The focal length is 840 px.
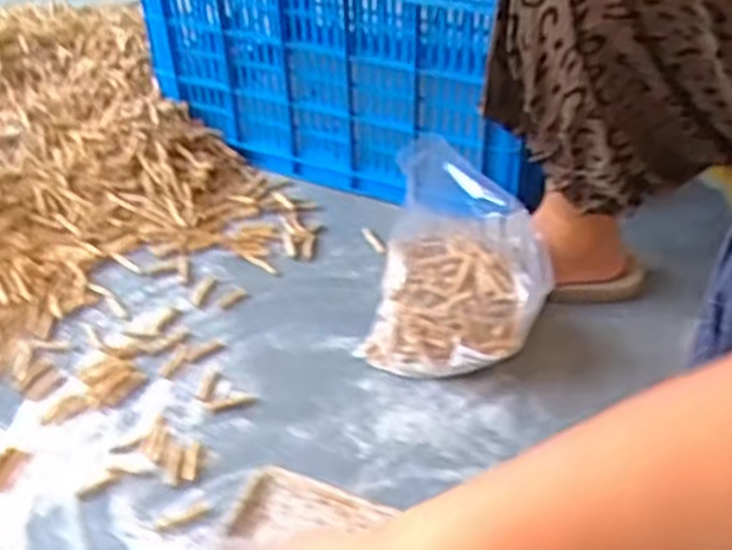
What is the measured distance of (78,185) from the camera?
3.729 feet

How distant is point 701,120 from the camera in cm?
82.6

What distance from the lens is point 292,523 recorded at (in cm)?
66.6

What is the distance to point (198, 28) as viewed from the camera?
1132 mm

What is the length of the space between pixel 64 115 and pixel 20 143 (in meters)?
0.076

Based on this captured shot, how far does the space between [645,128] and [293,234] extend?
46.0 centimetres

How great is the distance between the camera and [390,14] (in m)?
0.990

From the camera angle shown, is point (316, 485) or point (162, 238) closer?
point (316, 485)

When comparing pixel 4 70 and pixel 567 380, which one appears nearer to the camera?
pixel 567 380

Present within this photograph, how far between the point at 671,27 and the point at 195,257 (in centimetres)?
61.9

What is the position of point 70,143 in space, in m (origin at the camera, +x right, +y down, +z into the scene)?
(-0.416, -0.185, 1.169)

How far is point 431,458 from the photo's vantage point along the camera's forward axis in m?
0.840

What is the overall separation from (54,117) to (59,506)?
613mm

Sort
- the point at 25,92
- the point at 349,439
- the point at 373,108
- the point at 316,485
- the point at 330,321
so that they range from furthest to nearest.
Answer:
the point at 25,92 → the point at 373,108 → the point at 330,321 → the point at 349,439 → the point at 316,485

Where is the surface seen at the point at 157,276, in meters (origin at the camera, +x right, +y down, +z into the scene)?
(-0.264, 0.002, 1.062)

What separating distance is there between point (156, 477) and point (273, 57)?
570 mm

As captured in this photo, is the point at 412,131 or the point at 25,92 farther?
the point at 25,92

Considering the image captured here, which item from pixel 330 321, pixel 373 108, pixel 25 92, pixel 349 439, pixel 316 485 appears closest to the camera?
pixel 316 485

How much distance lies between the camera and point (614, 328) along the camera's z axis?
0.959m

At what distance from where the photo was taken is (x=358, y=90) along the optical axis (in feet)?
3.559

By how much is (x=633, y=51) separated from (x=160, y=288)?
612mm

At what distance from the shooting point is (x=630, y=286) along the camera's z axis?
99.2cm

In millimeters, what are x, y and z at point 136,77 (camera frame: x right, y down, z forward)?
(-343, -295, 1244)
